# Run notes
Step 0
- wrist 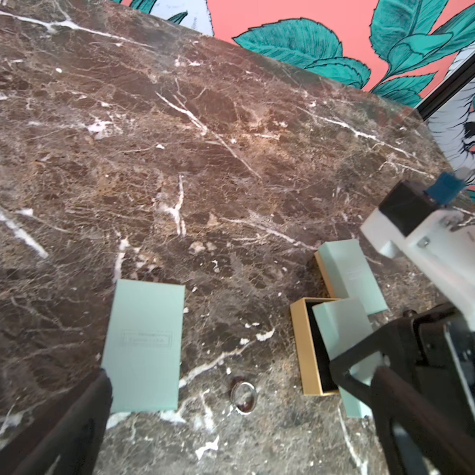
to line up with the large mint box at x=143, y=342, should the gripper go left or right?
Left
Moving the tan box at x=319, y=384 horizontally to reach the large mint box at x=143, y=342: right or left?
Left
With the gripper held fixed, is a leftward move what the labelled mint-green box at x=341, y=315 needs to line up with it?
Yes
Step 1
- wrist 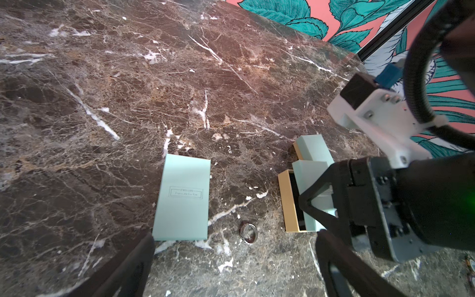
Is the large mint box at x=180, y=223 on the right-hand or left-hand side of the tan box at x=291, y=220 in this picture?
Left
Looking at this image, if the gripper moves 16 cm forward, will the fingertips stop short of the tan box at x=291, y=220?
No
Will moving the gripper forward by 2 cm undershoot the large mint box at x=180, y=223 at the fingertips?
Yes
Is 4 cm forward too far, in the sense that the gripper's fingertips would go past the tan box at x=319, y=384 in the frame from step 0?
No
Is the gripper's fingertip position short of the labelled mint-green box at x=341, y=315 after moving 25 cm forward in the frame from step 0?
No
